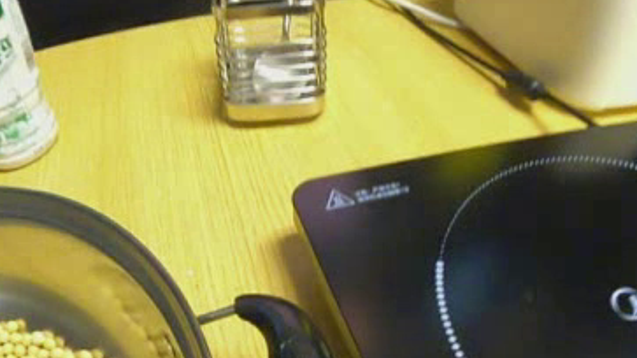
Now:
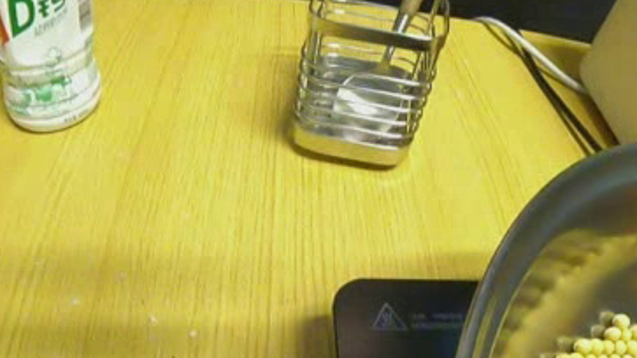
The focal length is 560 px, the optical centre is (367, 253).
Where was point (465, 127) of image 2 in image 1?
[367, 74]
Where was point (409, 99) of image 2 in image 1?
[312, 55]
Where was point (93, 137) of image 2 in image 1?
[62, 160]
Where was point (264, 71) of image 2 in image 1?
[188, 75]
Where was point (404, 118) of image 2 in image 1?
[313, 73]
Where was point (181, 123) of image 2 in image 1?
[131, 130]
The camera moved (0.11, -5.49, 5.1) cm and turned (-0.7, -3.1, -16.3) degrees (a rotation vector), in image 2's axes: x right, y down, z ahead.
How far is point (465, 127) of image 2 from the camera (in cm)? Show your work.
Match in image 1: (367, 74)
Lens distortion: too large to triangulate
Estimated depth ≈ 37.9 cm
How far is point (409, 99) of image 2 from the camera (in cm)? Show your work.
Match in image 1: (312, 55)
Lens distortion: too large to triangulate
Estimated depth ≈ 30.5 cm
